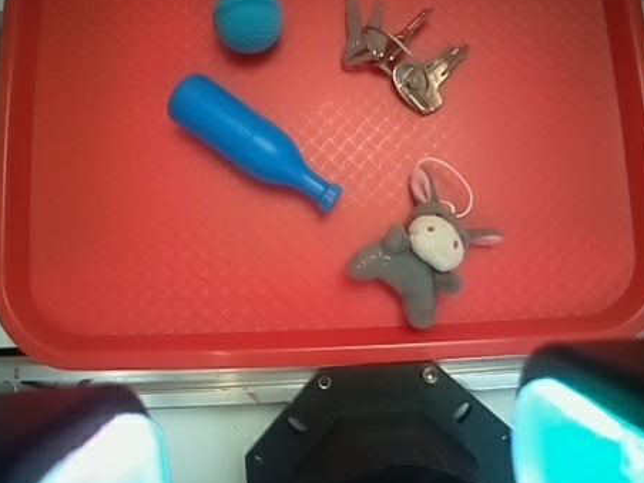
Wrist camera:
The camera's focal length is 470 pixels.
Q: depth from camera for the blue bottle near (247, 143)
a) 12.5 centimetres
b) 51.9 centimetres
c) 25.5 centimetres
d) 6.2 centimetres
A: c
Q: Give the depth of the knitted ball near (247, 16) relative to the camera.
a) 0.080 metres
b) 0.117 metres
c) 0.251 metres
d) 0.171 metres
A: c
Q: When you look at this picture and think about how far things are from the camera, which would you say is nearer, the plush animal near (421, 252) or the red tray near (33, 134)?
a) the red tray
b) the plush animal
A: b
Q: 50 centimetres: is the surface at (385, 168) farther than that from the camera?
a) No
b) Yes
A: a
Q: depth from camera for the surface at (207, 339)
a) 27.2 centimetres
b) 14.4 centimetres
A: a
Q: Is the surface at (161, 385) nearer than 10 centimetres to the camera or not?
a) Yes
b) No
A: b
